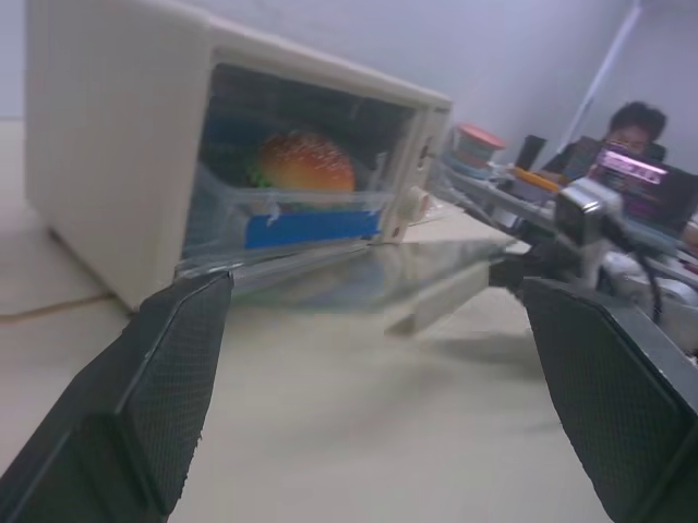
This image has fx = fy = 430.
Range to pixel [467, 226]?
around 27.4 inches
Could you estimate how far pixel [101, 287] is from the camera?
around 11.2 inches
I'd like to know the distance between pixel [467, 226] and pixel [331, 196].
around 15.8 inches
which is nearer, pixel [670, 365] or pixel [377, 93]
pixel [670, 365]
